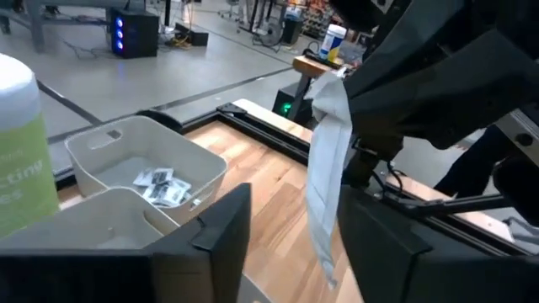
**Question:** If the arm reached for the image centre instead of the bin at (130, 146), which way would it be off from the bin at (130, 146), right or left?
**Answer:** right

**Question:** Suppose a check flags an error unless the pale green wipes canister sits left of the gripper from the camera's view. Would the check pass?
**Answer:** yes

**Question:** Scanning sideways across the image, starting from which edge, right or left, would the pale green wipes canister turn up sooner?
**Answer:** left

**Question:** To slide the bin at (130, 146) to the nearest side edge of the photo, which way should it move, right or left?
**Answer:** left

